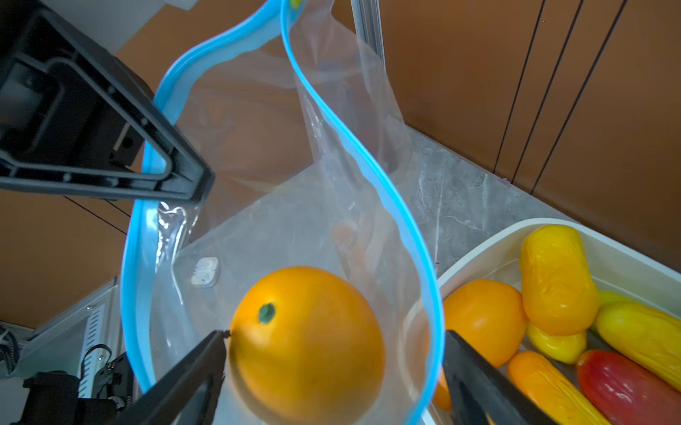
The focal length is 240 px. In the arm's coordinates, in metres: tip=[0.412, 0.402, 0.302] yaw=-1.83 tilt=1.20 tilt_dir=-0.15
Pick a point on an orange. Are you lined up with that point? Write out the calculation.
Orange: pixel (305, 346)
Going straight down, the gripper lands at: (334, 343)
Error right in the picture ≈ -0.007 m
Error up in the picture ≈ -0.003 m
Picture right, in the arm's axes = (cos(yaw), sin(yaw)) = (cos(-1.83), sin(-1.83)) = (-0.256, -0.967)
Picture up, in the arm's axes = (-sin(yaw), cos(yaw)) = (0.967, -0.256)
Move = error right × picture right + error up × picture up = -0.007 × (-0.256, -0.967) + (-0.003) × (0.967, -0.256) = (-0.001, 0.008) m
Target = tip + move = (0.412, 0.402) + (-0.001, 0.008) = (0.411, 0.410) m
Length of the move = √((-0.001)² + 0.008²) = 0.008 m
Lined up (within 0.02 m)? 0.008 < 0.02, so yes
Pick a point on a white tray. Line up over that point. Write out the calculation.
White tray: pixel (515, 236)
Going straight down, the gripper lands at: (334, 343)
Error right in the picture ≈ 0.183 m
Error up in the picture ≈ 0.152 m
Picture right, in the arm's axes = (cos(yaw), sin(yaw)) = (cos(-1.83), sin(-1.83)) = (-0.256, -0.967)
Picture up, in the arm's axes = (-sin(yaw), cos(yaw)) = (0.967, -0.256)
Move = error right × picture right + error up × picture up = 0.183 × (-0.256, -0.967) + 0.152 × (0.967, -0.256) = (0.100, -0.216) m
Target = tip + move = (0.412, 0.402) + (0.100, -0.216) = (0.512, 0.186) m
Length of the move = √(0.100² + (-0.216)²) = 0.238 m
Lined up to begin with (within 0.02 m)? 0.238 ≥ 0.02, so no
